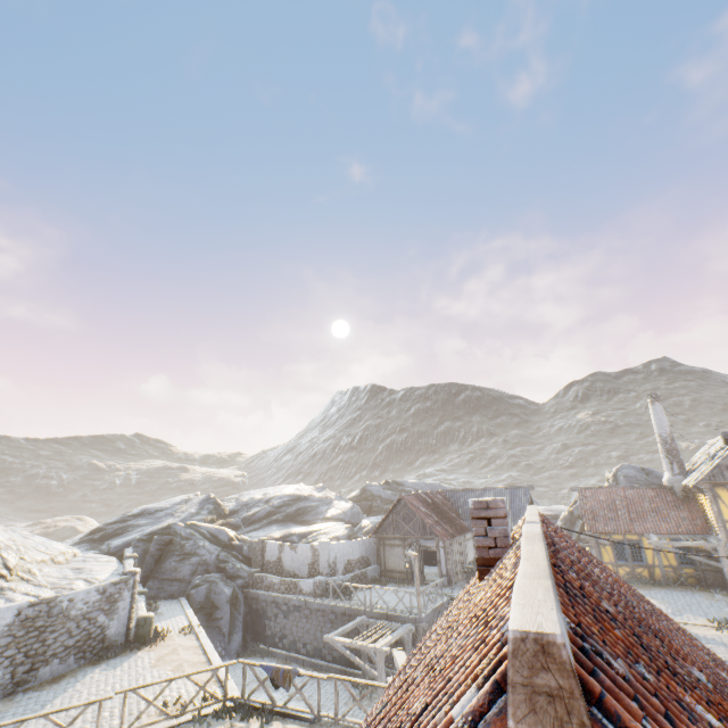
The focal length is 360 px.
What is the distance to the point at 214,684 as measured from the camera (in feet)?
44.0

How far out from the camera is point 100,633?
16.3m

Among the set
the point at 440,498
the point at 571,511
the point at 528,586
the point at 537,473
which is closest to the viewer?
the point at 528,586

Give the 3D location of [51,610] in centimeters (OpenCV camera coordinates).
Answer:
(-1273, 1004, 1484)

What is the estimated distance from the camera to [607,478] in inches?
1352

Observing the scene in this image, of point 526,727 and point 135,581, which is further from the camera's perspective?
point 135,581

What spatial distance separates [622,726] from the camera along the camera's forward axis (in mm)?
1277

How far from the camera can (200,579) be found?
2523cm

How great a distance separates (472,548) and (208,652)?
65.8 ft

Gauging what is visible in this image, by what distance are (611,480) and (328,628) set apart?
90.7ft

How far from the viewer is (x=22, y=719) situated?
964cm

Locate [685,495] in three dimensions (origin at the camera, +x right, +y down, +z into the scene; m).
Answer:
(21.37, 8.74, 24.20)

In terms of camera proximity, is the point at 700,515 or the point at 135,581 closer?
the point at 135,581

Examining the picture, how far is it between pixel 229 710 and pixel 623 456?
89.7 metres

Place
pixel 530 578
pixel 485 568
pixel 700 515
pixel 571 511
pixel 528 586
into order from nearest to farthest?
pixel 528 586, pixel 530 578, pixel 485 568, pixel 700 515, pixel 571 511

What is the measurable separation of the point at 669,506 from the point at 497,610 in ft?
98.7

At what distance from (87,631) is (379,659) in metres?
12.8

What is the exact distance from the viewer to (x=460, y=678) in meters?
2.03

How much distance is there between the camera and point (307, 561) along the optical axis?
25.3m

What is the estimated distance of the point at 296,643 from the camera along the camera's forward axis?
22625 millimetres

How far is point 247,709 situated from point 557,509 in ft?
141

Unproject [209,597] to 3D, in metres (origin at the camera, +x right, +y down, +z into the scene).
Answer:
(-10.44, 15.83, 24.66)
